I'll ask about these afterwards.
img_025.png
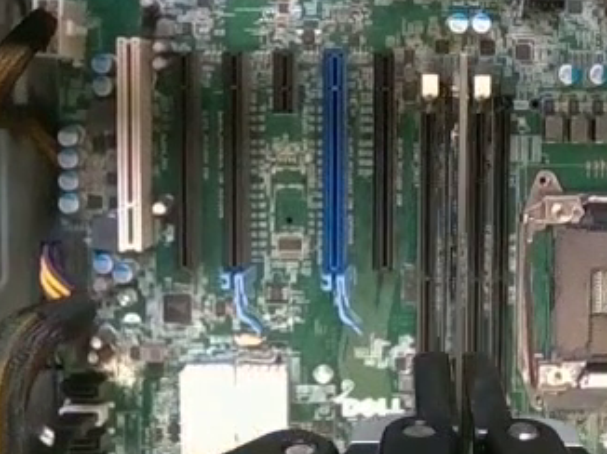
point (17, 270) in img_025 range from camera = 306 mm
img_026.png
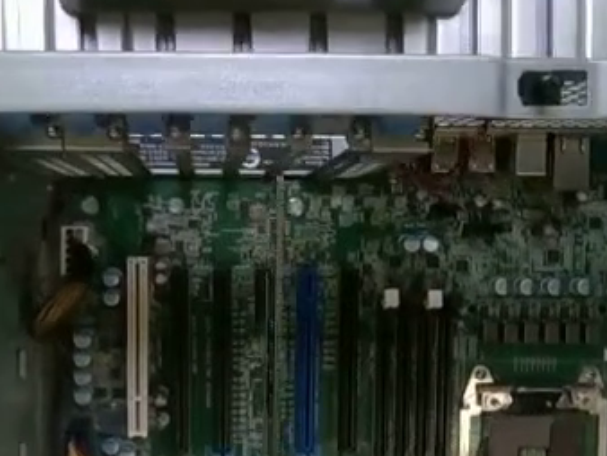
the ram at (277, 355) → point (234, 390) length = 28 mm
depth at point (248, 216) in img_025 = 312 mm
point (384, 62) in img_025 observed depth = 290 mm
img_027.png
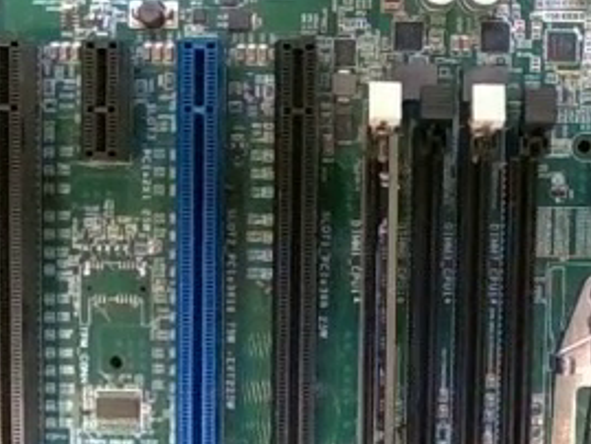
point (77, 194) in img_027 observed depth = 193 mm
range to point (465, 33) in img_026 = 389 mm
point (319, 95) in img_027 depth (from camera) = 190 mm
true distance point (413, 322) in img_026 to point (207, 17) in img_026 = 187 mm
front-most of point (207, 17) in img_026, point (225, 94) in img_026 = point (225, 94) in img_026
